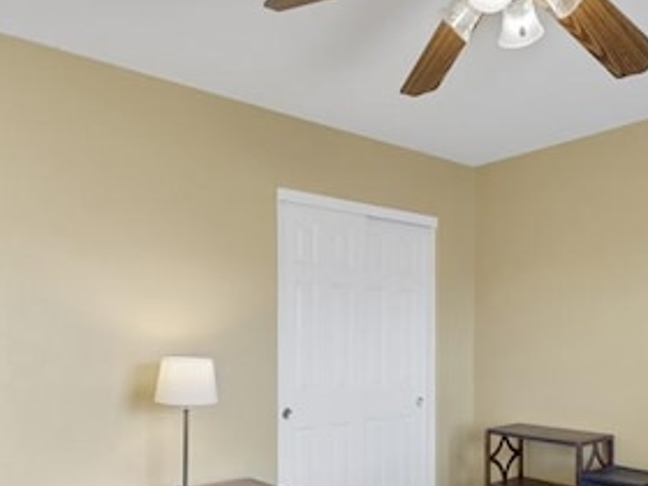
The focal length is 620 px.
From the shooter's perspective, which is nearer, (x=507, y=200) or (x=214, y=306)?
(x=214, y=306)

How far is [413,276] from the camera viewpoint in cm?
407

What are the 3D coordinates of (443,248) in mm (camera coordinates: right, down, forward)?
(798, 65, 4202)

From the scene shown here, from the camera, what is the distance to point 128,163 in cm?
290

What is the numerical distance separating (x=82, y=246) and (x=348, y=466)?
1968mm

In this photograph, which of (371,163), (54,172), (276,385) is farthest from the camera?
(371,163)

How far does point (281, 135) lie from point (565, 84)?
1.43 meters

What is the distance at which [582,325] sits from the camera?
365cm

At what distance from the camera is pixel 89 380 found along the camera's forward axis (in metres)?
2.63

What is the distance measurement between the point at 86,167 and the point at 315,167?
129 cm

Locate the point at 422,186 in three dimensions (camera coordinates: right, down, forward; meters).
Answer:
(0.64, -0.34, 4.13)

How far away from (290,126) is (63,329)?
1.63 meters

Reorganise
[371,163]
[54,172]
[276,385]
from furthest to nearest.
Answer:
[371,163] > [276,385] > [54,172]

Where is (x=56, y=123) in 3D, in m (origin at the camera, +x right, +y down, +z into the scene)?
(-1.11, -0.47, 2.71)

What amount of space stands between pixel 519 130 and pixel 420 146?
0.62m

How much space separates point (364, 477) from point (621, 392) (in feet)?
5.14

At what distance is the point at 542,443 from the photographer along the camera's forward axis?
11.7 feet

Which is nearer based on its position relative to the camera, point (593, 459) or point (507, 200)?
point (593, 459)

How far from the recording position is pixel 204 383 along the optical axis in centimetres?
257

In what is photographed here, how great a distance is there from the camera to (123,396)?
2.71 meters

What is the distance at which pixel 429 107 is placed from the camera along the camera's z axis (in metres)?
3.37

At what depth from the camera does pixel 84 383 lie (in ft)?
8.58
